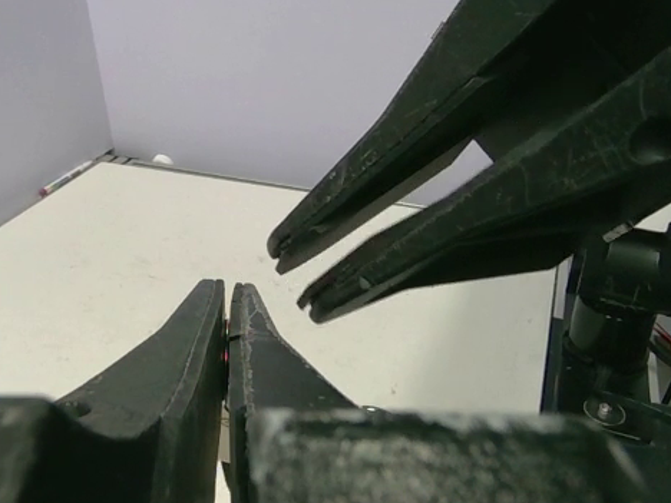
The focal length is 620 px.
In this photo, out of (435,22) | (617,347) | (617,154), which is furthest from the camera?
(435,22)

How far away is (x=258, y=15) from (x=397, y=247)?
80.2 cm

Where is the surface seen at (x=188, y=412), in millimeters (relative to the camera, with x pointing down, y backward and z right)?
(21, -79, -19)

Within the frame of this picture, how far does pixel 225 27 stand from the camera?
884 millimetres

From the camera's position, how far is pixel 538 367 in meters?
0.594

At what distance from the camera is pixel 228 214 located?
83.6cm

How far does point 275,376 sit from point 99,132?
3.437 feet

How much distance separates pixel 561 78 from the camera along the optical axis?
0.141 m

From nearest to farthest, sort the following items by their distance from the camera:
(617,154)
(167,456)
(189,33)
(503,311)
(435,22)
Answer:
(167,456)
(617,154)
(503,311)
(435,22)
(189,33)

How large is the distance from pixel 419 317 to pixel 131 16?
0.652m

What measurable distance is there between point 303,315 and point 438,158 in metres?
0.514

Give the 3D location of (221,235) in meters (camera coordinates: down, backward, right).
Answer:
(-0.021, -0.791, -0.148)

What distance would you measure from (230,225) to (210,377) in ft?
2.356

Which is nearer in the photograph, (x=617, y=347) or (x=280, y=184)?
(x=617, y=347)

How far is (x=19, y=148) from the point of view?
0.867 m

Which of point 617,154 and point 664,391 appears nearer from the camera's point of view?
point 617,154

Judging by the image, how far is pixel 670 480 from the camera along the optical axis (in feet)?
1.616

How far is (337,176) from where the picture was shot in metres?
0.143

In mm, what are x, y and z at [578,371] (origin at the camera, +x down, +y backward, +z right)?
(103, -573, 207)

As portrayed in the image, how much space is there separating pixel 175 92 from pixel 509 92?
0.906 metres

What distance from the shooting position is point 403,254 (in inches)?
5.44

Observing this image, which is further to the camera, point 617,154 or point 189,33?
point 189,33

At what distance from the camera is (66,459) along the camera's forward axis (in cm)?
4.0
